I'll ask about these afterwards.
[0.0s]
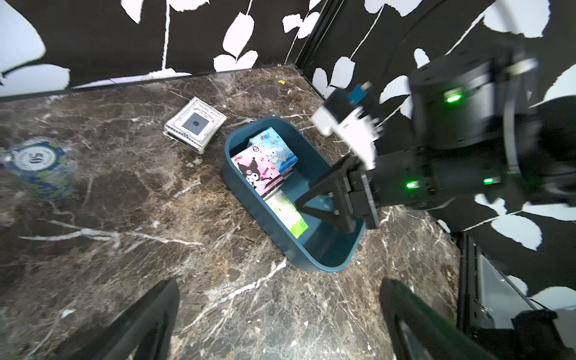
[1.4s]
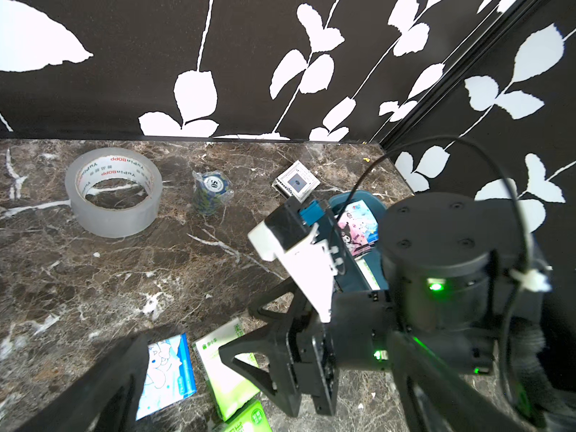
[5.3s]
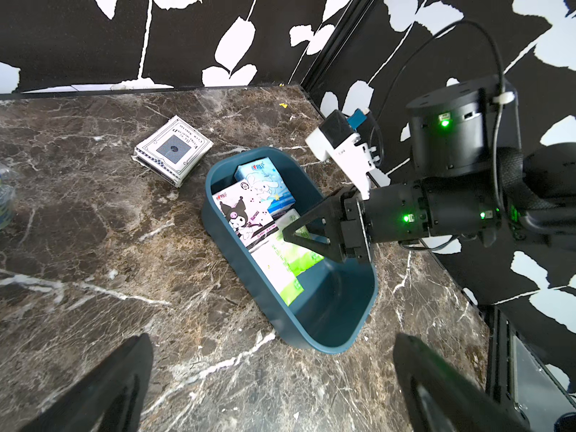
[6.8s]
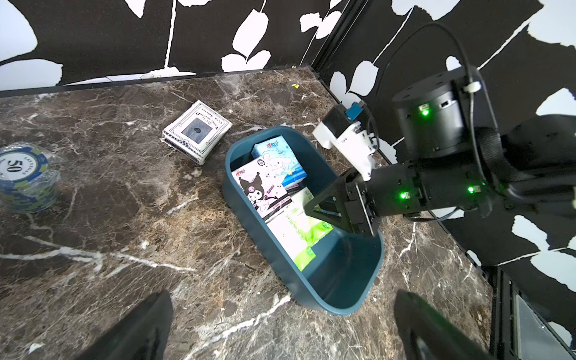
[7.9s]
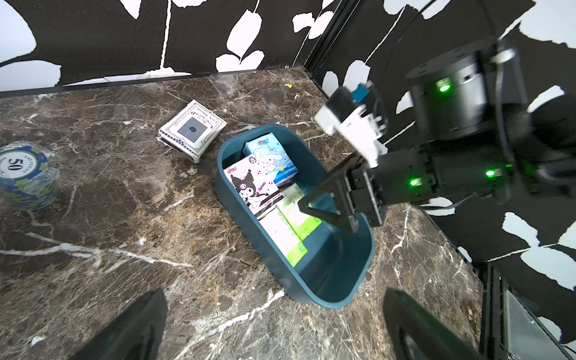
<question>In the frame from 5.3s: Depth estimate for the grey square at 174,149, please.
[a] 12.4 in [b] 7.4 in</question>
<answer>[a] 12.4 in</answer>
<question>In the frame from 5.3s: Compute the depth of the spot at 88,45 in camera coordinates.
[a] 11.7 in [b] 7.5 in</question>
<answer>[a] 11.7 in</answer>
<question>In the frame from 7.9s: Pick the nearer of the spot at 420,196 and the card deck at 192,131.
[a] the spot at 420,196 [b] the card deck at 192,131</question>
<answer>[a] the spot at 420,196</answer>
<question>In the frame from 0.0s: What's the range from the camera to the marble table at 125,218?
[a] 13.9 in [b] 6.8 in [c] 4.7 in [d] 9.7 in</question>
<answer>[d] 9.7 in</answer>
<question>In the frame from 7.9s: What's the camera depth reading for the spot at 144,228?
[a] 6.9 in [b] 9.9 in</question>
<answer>[b] 9.9 in</answer>
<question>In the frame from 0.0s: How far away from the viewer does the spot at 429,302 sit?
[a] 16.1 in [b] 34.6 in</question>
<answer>[a] 16.1 in</answer>
